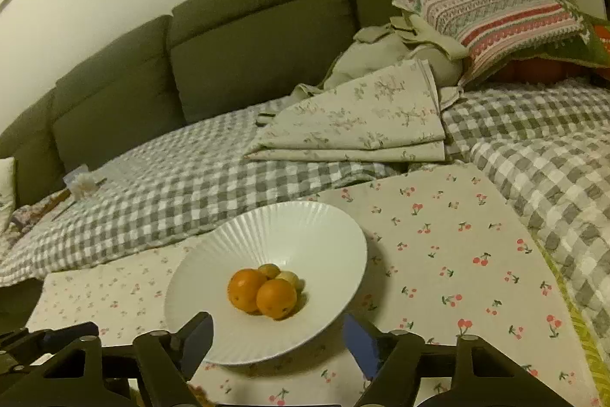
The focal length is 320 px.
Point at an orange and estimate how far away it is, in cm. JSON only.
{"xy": [243, 285], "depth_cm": 30.2}
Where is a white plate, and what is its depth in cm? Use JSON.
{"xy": [313, 240], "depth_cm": 34.8}
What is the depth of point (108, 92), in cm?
93.0
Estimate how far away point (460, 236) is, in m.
0.280
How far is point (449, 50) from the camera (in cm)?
39.9
